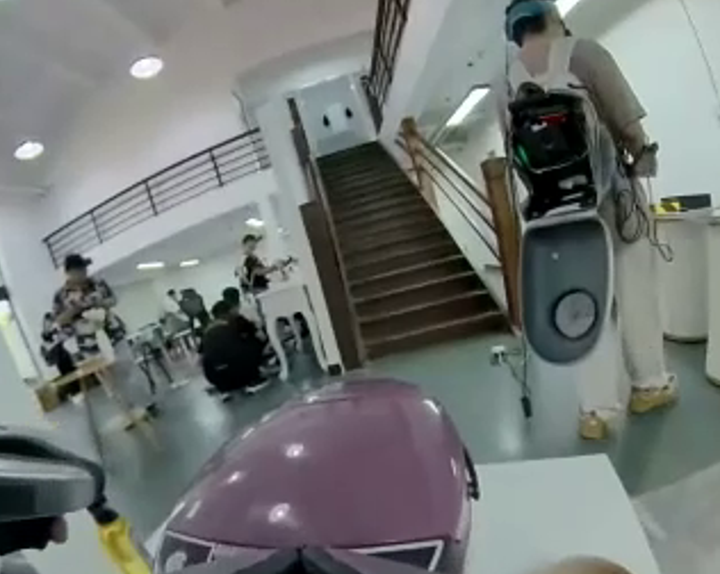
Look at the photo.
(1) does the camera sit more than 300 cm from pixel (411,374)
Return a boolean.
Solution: False
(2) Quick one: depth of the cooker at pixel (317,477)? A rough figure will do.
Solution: 22 cm
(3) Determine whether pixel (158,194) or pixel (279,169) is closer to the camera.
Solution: Pixel (279,169)
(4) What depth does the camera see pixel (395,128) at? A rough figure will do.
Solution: 491 cm
